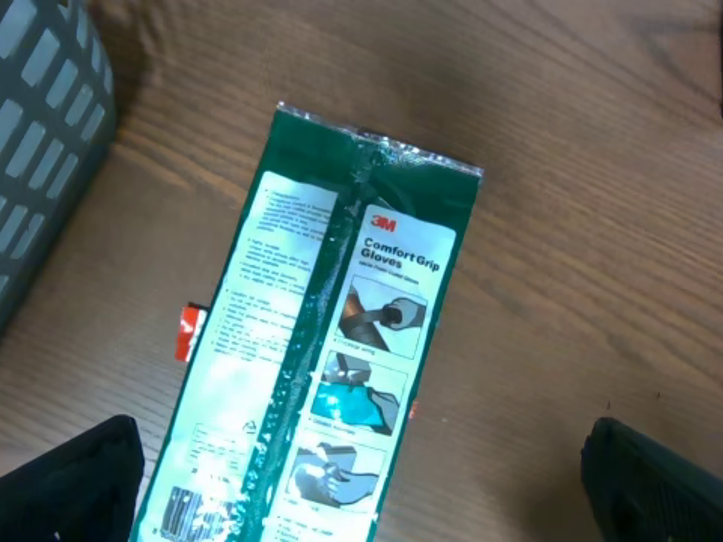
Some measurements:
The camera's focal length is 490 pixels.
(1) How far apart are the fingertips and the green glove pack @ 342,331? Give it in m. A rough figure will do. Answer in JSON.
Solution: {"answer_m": 0.20}
